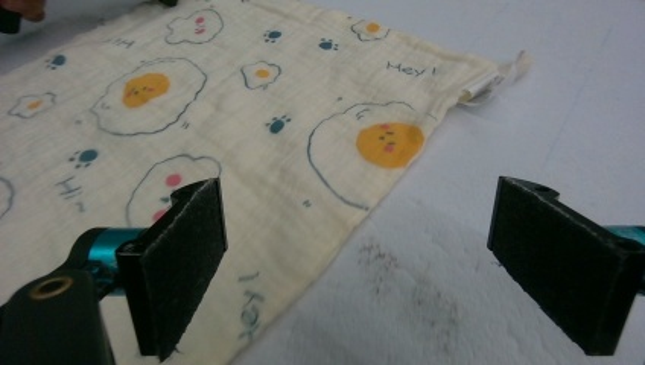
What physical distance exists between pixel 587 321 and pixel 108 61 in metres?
0.317

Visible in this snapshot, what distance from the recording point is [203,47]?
258 millimetres

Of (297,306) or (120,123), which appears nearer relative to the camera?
(297,306)

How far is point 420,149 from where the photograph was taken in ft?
0.585

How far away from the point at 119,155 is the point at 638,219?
26.6 cm

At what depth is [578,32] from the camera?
0.229 meters

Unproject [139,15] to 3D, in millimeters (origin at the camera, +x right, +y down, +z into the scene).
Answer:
(-167, -151, 299)

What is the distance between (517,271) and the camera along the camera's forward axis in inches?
3.42

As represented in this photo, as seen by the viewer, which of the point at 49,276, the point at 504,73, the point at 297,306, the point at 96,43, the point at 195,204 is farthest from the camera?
the point at 96,43

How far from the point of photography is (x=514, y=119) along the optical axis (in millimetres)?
186

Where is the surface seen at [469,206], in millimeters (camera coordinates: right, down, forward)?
(70, 11, 156)

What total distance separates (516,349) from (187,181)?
16.7 cm

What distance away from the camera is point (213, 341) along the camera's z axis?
130 millimetres

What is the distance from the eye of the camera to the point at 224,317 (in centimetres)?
13.5

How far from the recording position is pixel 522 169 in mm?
166

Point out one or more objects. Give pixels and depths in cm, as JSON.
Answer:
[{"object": "cloth", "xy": [251, 99], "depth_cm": 21.5}]

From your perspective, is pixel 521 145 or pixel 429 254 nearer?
pixel 429 254

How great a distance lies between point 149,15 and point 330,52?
182mm
